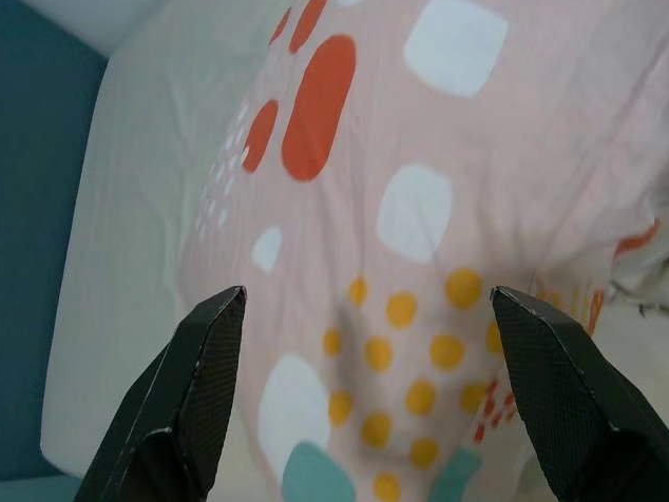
Operator: Depth reading at the pillow located at (417,209)? A rough figure will do.
Robot: ~17 centimetres
Operator: Depth reading at the surface at (364,320)? A rough figure will do.
Robot: ~17 centimetres
Operator: Depth reading at the surface at (573,211)? A rough figure will do.
Robot: ~15 centimetres
Operator: Depth reading at the surface at (182,373)? A rough figure will do.
Robot: ~8 centimetres
